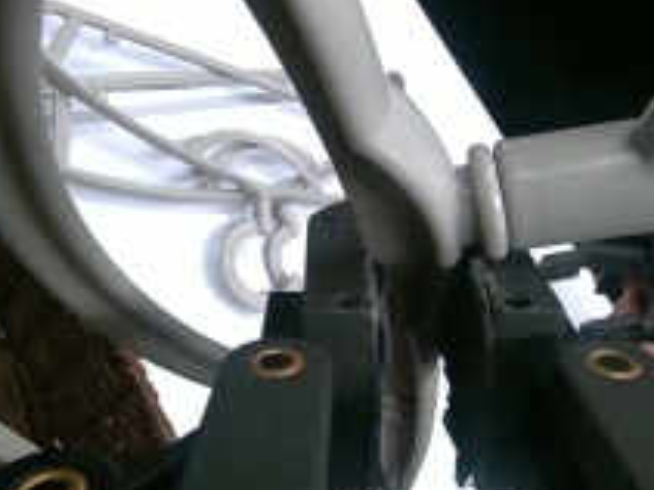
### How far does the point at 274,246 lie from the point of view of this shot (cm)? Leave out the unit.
49.1

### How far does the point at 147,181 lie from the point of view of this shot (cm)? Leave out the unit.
45.7

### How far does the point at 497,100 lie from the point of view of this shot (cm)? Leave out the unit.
156.9

